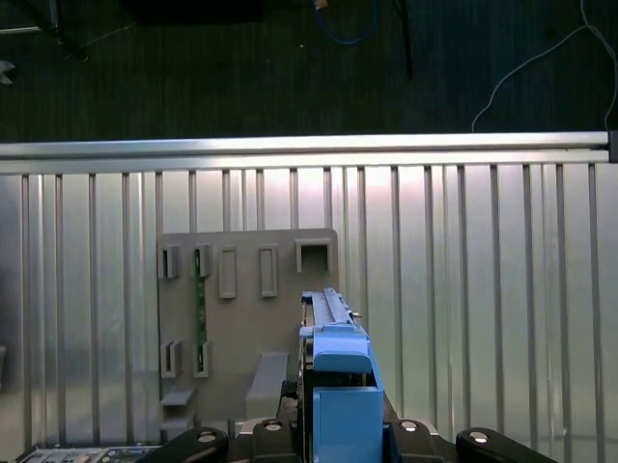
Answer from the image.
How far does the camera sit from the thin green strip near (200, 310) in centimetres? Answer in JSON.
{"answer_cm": 42.9}

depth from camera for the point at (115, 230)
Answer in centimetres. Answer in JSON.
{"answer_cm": 44.4}

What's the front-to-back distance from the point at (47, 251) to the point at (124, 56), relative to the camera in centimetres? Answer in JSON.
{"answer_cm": 81.4}

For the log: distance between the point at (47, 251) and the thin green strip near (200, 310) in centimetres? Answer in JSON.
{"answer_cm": 19.5}

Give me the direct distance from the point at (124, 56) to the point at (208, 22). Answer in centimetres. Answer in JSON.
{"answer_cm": 30.1}

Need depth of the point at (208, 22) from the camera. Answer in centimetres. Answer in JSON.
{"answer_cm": 126.4}

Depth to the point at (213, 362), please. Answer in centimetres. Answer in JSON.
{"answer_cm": 43.5}

